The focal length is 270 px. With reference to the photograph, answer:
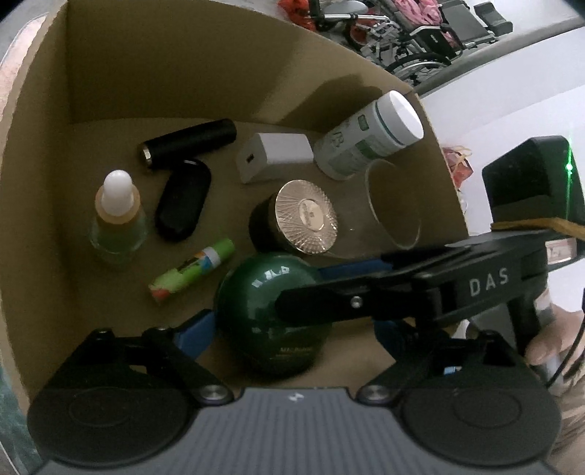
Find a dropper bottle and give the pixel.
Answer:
(116, 215)

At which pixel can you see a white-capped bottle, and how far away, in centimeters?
[369,135], 24.3 centimeters

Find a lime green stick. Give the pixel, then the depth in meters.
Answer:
(193, 272), 0.184 meters

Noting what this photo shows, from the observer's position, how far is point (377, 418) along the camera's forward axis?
0.176 feet

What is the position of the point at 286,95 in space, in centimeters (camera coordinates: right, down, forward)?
(-0.6, -14.6, 22.3)

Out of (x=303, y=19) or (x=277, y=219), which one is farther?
(x=303, y=19)

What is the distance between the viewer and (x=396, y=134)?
0.223m

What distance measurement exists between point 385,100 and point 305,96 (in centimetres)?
7.6

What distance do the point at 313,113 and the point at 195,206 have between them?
16.2 cm

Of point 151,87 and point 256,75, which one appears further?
point 256,75

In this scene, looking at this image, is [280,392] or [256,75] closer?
[280,392]

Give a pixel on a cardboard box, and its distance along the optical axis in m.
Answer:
(146, 73), 0.142 m

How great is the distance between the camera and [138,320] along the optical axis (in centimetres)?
16.6

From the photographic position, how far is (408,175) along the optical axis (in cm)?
28.2

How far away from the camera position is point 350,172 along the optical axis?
0.951 ft

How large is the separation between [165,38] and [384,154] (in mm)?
220

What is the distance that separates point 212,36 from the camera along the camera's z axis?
0.432ft

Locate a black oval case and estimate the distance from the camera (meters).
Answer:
[182, 199], 0.191 meters

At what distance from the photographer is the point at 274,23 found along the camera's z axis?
134mm

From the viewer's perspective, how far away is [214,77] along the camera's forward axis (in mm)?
174

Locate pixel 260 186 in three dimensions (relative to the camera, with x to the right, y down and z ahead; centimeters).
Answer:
(-3.0, -6.1, 24.5)

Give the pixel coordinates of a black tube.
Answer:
(190,143)

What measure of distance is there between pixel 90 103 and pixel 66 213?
85mm
